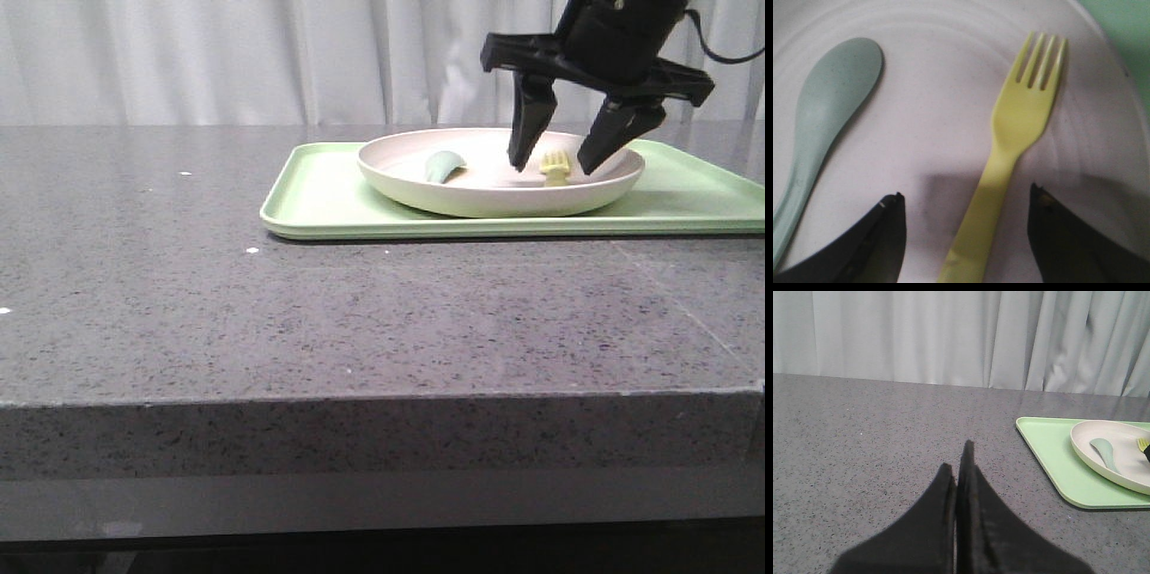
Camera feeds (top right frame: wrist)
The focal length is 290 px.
* **gripper tip distance to the green spoon @ (x=826, y=113):** 8.8 cm
* **offset to the yellow fork @ (x=1009, y=148), gripper frame:** 2.0 cm to the right, then 1.7 cm up, then 2.9 cm forward
